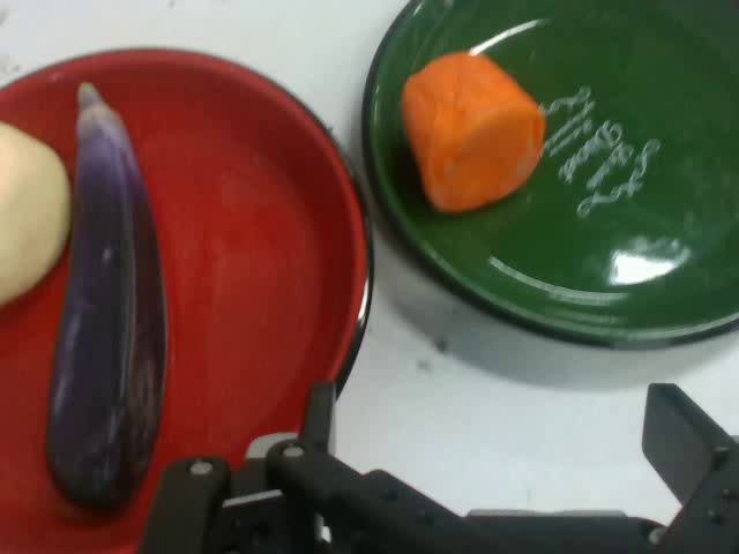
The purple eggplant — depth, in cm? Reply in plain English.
Along the camera's viewing axis, the purple eggplant is 28.7 centimetres out.
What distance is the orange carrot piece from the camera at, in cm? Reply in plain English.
The distance from the camera to the orange carrot piece is 29.0 centimetres.
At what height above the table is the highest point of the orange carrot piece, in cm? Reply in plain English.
Measured up from the table, the highest point of the orange carrot piece is at 6.0 centimetres.
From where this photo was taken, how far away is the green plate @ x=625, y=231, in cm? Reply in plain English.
In camera coordinates, the green plate @ x=625, y=231 has a depth of 32.4 centimetres.
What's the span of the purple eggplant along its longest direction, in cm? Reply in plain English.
At full length, the purple eggplant measures close to 16.4 centimetres.
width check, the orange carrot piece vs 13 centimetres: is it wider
No.
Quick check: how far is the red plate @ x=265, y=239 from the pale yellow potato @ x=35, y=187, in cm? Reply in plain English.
The Euclidean distance from the red plate @ x=265, y=239 to the pale yellow potato @ x=35, y=187 measures 10.3 centimetres.
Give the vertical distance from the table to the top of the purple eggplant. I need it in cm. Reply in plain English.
The top of the purple eggplant is 3.9 centimetres above the table.
